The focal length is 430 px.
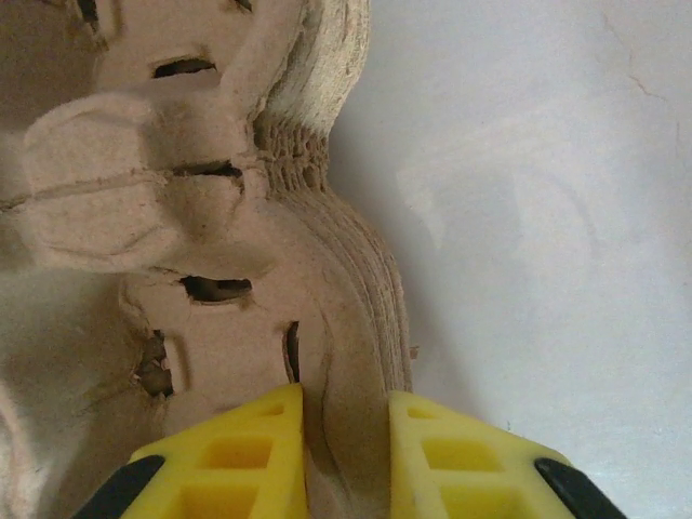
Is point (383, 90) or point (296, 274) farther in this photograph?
point (383, 90)

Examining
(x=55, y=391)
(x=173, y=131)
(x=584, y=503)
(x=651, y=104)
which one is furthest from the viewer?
(x=651, y=104)

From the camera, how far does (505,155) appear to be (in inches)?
5.68

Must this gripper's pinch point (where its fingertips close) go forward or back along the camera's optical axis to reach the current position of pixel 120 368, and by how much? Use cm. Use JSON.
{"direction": "forward", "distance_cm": 3.3}

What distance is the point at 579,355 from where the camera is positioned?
0.15 meters

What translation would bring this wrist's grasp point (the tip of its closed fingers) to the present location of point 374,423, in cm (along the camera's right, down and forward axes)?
(0.5, 0.1, -0.5)

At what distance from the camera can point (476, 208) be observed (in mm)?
149

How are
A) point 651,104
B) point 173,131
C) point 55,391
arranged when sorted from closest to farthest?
point 173,131 < point 55,391 < point 651,104

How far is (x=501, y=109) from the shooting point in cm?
14.3

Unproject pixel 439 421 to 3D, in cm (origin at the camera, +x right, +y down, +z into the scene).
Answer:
(1.7, 2.9, 7.5)

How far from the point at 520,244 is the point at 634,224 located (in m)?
0.04

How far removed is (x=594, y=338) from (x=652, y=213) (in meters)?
0.04

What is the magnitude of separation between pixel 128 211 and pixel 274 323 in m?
0.05

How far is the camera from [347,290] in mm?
88

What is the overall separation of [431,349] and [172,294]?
3.68 inches

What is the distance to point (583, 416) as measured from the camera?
147 mm

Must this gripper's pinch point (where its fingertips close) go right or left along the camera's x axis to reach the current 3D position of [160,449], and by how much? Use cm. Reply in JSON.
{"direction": "left", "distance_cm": 3.0}

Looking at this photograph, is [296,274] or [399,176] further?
[399,176]

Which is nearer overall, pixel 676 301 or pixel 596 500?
pixel 596 500

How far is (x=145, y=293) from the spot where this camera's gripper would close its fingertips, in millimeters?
72

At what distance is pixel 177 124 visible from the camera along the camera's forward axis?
0.09 m

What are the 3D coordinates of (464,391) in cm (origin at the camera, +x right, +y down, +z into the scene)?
(4.5, 4.9, 15.8)

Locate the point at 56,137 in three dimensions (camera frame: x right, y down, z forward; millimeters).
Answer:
(-60, -25, 88)

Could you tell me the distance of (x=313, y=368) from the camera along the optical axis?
9.2cm

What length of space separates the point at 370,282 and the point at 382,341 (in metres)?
0.01

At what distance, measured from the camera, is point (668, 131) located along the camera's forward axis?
13.1 centimetres

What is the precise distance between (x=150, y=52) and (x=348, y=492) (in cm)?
12.5
